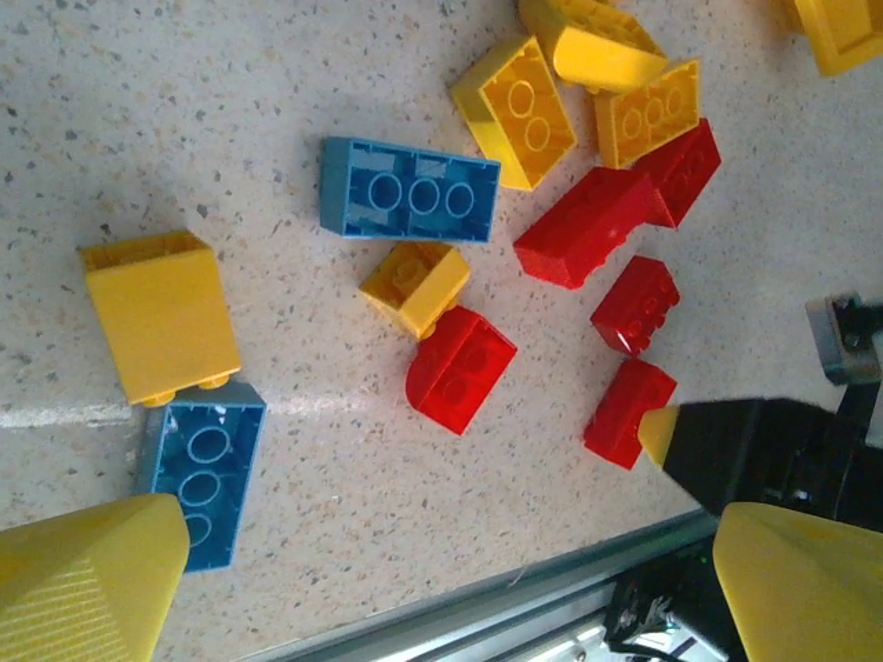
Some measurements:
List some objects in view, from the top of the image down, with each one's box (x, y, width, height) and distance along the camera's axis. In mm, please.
yellow toy brick: [519, 0, 149, 92]; 199 mm
yellow toy brick: [451, 37, 126, 153]; 200 mm
yellow toy brick: [593, 59, 107, 109]; 244 mm
red toy brick: [632, 119, 90, 110]; 274 mm
blue toy brick: [320, 137, 181, 106]; 178 mm
red toy brick: [515, 168, 144, 122]; 236 mm
yellow toy brick: [80, 230, 161, 177]; 143 mm
yellow toy brick: [360, 241, 110, 98]; 196 mm
red toy brick: [591, 255, 89, 101]; 291 mm
red toy brick: [406, 306, 111, 128]; 228 mm
blue toy brick: [135, 382, 131, 190]; 176 mm

